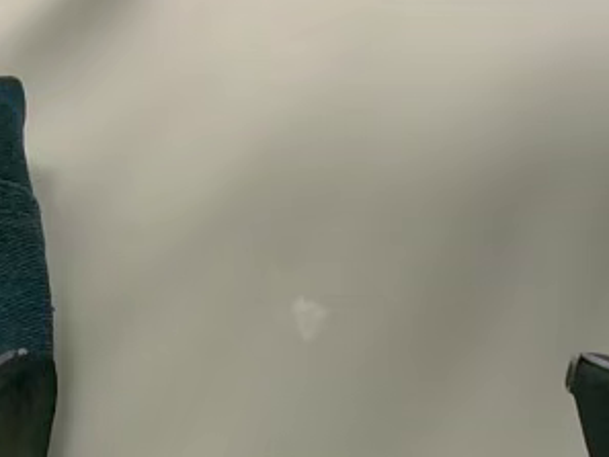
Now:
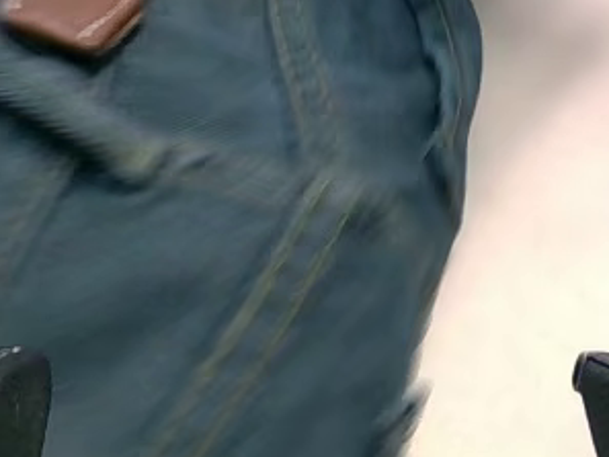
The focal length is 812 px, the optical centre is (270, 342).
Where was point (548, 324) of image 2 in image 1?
out of view
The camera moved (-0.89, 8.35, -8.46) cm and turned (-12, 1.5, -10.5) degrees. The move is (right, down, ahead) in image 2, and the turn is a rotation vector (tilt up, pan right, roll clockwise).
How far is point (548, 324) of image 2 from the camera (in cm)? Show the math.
Match in image 1: out of view, so can't triangulate
Estimated depth ≈ 20.8 cm
